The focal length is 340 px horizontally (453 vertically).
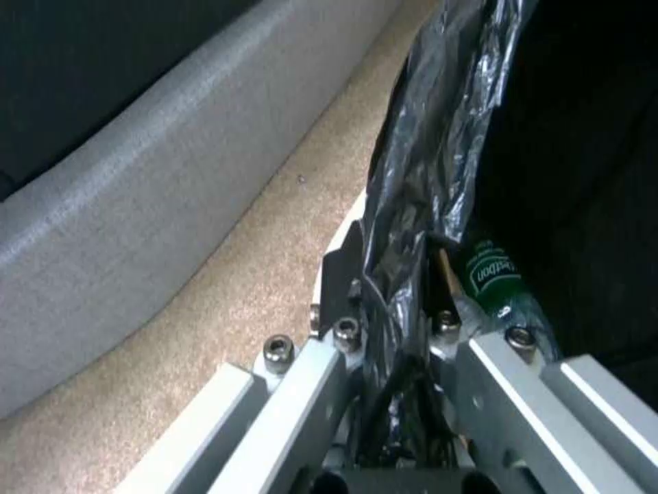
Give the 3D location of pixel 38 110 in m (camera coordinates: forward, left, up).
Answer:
(0.273, 0.238, 0.086)

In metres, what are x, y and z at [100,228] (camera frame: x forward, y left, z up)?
(0.325, 0.223, 0.016)

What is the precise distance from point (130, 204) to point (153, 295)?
111 mm

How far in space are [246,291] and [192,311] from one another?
7.2 centimetres

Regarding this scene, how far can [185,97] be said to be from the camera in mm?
341

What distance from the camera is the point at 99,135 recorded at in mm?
310

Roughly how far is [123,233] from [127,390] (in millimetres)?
148

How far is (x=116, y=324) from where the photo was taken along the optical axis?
15.69 inches

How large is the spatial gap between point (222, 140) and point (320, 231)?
154mm

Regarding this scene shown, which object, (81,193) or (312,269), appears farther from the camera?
(312,269)

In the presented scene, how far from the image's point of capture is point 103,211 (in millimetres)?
319

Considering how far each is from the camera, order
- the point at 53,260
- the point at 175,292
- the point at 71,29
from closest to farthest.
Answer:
1. the point at 71,29
2. the point at 53,260
3. the point at 175,292

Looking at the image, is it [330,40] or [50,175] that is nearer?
[50,175]

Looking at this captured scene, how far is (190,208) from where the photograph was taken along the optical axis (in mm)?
400

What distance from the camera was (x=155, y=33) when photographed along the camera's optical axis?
313 mm

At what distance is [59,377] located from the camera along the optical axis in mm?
395

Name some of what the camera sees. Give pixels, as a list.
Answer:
- green label [495,276]
- crinkly black liner [418,158]

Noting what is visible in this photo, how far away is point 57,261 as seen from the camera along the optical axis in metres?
0.313
